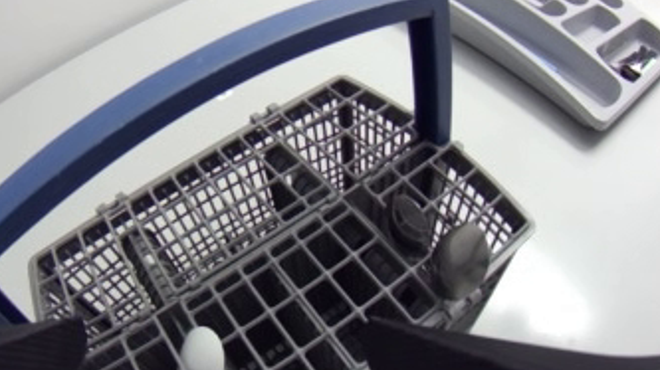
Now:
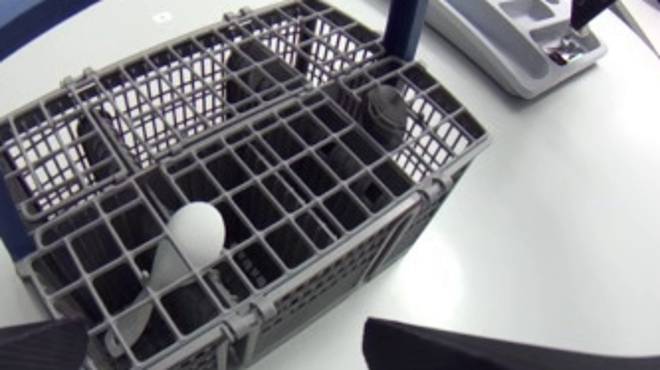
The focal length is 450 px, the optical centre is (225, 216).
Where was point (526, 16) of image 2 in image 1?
[591, 28]
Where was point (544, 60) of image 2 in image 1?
[614, 79]
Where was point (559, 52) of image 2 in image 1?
[630, 64]
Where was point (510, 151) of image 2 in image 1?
[588, 193]
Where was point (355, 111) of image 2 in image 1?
[381, 218]
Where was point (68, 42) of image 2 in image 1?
hidden
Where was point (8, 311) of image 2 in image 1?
out of view
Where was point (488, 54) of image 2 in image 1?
[554, 86]
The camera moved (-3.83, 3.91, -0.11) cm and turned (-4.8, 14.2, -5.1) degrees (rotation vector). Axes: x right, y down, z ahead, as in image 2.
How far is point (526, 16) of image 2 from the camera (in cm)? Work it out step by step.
In image 1: (591, 28)
Lens distortion: too large to triangulate
Estimated depth ≈ 47.0 cm
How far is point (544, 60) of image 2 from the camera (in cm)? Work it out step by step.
In image 1: (614, 79)
Lens distortion: too large to triangulate
Estimated depth ≈ 38.5 cm
